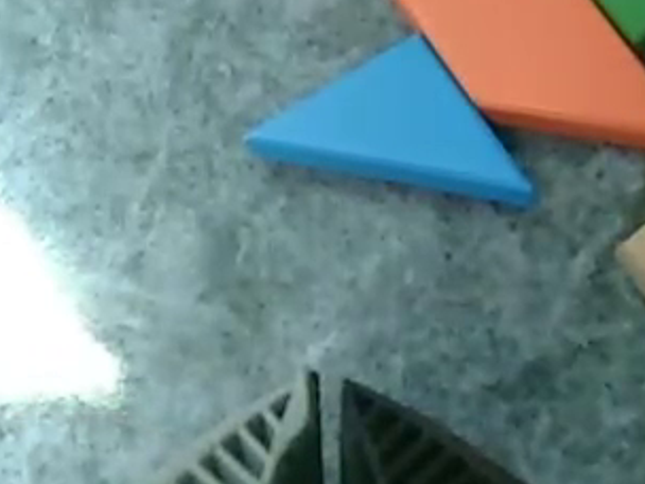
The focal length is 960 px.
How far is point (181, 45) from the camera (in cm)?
15.1
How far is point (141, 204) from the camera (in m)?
0.145
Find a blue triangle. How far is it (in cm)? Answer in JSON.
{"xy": [395, 128], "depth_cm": 13.8}
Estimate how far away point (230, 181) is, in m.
0.146
